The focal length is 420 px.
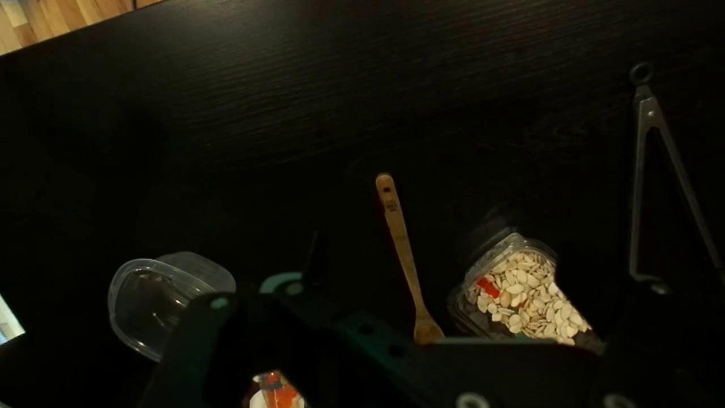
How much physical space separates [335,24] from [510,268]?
1.141 feet

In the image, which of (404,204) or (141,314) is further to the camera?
(141,314)

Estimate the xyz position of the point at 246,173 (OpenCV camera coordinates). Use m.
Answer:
(-0.154, -0.042, 0.540)

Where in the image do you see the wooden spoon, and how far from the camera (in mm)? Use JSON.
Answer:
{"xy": [404, 243], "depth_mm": 535}

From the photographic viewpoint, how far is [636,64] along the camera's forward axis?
0.420 metres

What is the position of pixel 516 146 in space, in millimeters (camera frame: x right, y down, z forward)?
(172, -67, 471)

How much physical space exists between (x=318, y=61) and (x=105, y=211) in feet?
1.275

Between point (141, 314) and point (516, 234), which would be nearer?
point (516, 234)

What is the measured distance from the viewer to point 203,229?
58.6cm

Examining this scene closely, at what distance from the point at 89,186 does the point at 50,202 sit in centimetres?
7.9

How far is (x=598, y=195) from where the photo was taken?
0.477 meters

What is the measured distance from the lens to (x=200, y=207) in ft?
1.878

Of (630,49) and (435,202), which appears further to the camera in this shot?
(435,202)

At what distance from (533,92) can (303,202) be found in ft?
0.989

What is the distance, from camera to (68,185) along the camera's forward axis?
0.594 meters

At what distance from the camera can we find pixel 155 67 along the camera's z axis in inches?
19.82

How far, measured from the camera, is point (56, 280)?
67.1 centimetres

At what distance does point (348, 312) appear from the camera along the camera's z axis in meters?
0.098
